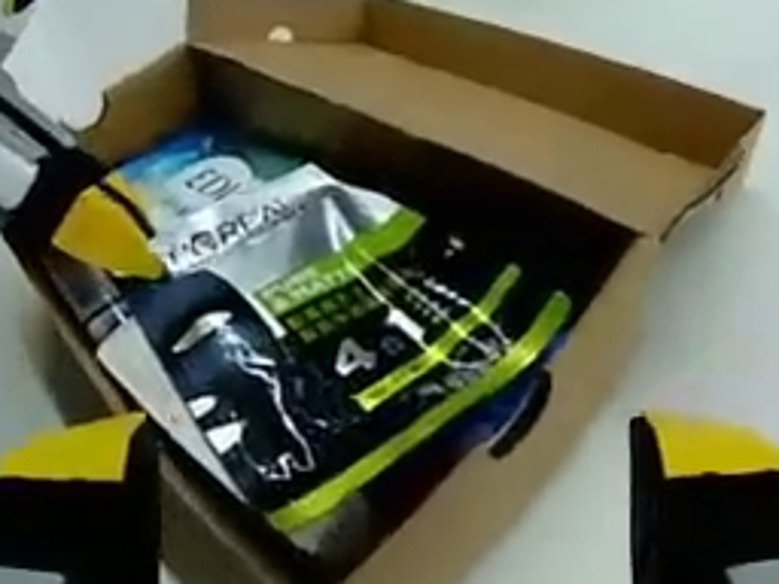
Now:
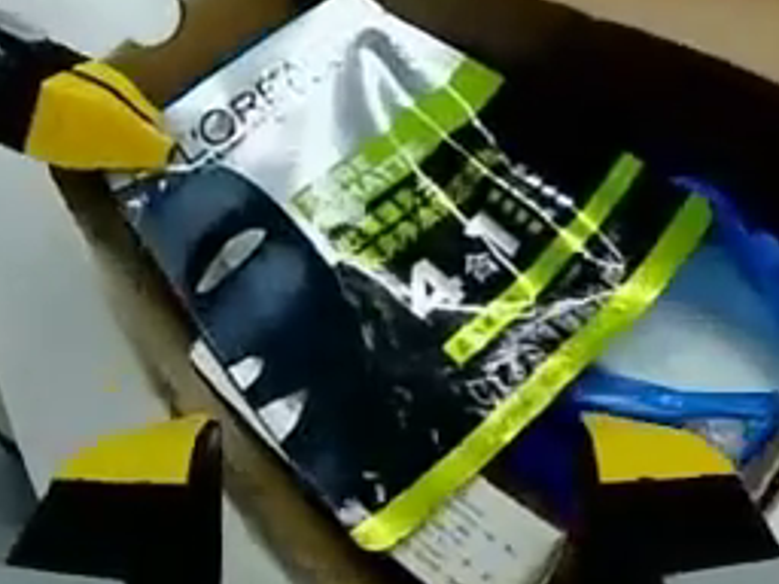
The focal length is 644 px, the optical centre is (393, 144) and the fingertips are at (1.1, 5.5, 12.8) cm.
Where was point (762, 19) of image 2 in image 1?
[550, 139]
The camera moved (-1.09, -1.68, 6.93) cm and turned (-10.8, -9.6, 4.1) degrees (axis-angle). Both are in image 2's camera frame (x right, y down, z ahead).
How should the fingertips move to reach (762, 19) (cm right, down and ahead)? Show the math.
In image 1: (550, 139)
Lens distortion: too large to triangulate
Depth by eye ≈ 21.2 cm
Right of the camera ≈ 14.0 cm
Down from the camera ≈ -4.7 cm
From the fingertips = (right, down, depth) - fingertips = (14.0, -4.7, 21.2) - (1.1, 5.5, 12.8) = (12.9, -10.2, 8.4) cm
Between the fingers? no
